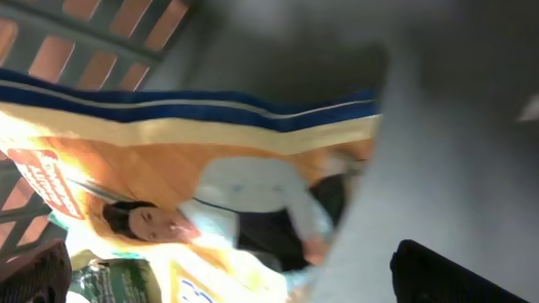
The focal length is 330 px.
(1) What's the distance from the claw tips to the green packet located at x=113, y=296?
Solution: I estimate 6.7 cm.
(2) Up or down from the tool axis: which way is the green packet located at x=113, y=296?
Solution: It's down in the gripper's frame.
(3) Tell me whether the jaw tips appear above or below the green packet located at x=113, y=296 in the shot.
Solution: In the shot, the jaw tips are above the green packet located at x=113, y=296.
